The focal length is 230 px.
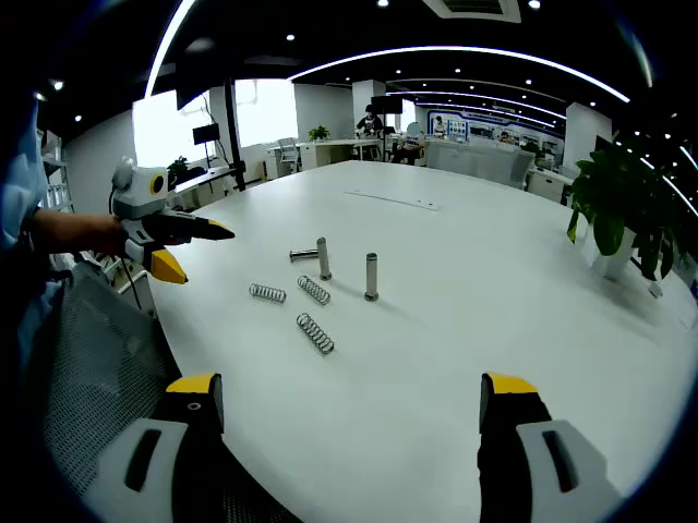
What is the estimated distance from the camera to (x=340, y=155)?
3.909 meters

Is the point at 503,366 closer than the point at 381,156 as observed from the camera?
Yes

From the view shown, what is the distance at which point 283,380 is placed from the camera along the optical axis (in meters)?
0.183

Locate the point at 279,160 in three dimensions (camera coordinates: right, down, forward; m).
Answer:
(-1.466, -2.185, 4.070)

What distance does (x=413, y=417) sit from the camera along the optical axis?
5.89 inches

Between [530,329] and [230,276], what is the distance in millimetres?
422

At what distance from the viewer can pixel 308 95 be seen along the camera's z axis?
4242 millimetres

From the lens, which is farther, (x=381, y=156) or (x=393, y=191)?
(x=381, y=156)

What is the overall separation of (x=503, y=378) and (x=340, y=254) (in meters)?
0.301

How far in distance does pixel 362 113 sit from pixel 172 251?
5921 millimetres

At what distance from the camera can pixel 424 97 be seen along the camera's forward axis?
5.266 m

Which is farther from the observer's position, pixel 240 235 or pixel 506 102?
pixel 506 102

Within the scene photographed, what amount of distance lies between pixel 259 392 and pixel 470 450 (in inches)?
7.20

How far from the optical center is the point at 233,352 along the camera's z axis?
0.678ft

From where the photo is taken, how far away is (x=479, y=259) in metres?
0.332

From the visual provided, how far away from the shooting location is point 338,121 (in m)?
5.203

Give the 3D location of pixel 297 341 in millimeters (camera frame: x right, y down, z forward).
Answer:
(-57, 73, 222)
